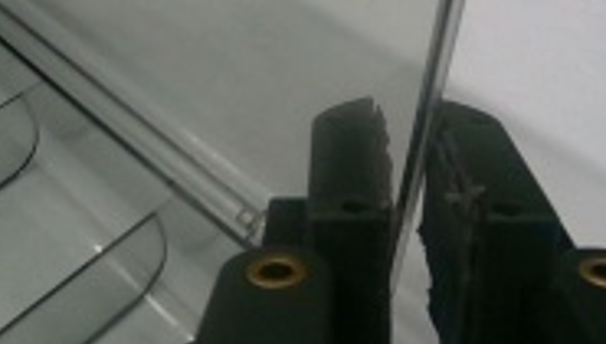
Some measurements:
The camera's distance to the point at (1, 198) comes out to 20.3 centimeters.
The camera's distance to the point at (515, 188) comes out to 7.8 centimeters.
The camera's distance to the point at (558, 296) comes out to 6.7 centimeters.
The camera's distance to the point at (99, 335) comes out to 17.4 centimeters.
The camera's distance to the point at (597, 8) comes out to 24.4 centimeters.
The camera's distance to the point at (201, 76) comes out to 13.2 centimeters.
